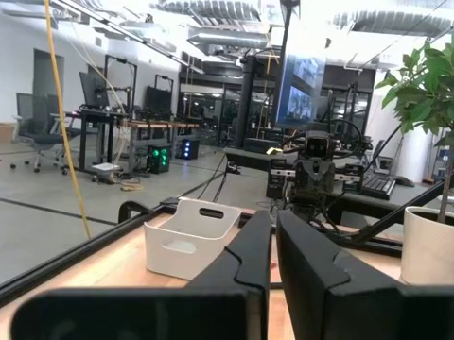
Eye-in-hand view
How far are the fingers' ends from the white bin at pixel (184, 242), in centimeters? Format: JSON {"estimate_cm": 42.9}
